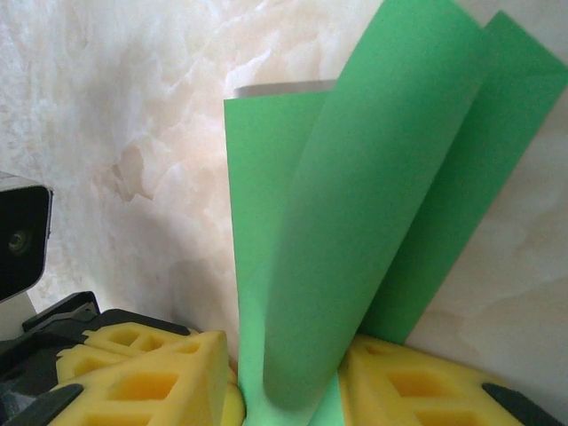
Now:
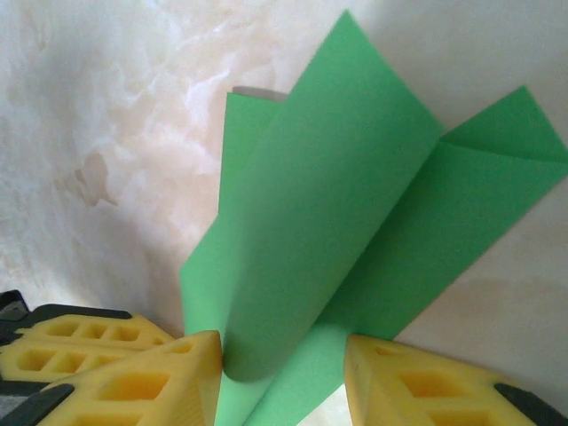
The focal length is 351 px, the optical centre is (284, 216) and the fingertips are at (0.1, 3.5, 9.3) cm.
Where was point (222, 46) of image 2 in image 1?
[264, 25]
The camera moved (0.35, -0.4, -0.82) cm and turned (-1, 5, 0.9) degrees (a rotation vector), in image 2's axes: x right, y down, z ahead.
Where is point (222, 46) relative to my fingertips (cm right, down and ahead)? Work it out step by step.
Match in image 1: (264, 25)
Lens distortion: small
Without the rotation = (264, 25) rotated by (1, -5, -0.9) degrees = (230, 16)
Disparity in y = 16 - 46 = -30 px
Pixels from centre = 16 - 216 = -200 px
Depth = (focal length * move down - pixels from centre * move ahead) / disparity = (351 * (-0.4) - (-200) * (-0.82)) / (-30) = (-140.4 - 164) / (-30) = -304.4 / (-30) = 10.1 cm
Right of the camera = (x - centre x) * depth / focal length = (222 - 284) * 10.1 / 351 = -1.8 cm
Down from the camera = (y - centre y) * depth / focal length = (46 - 216) * 10.1 / 351 = -4.9 cm
Offset = (right, down, depth) - fingertips = (-1.8, -4.9, 10.1) - (0.1, 3.5, 9.3) = (-1.9, -8.4, 0.8) cm
Between the fingers? no
